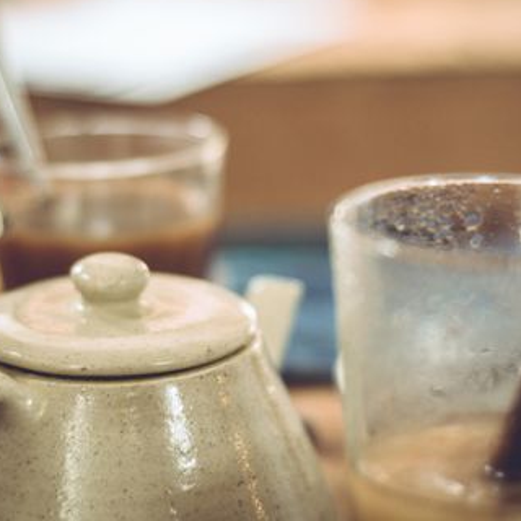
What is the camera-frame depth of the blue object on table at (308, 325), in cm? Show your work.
Edge pixels: (289, 241), (289, 385)
Real size across the line of sight ≈ 5.7 cm
Size in pixels = 385 − 241 = 144 px
Focal length ≈ 2070 px
Distance from the camera = focal length × real size / size in pixels = 2070 × 5.7 / 144 = 81.9 cm
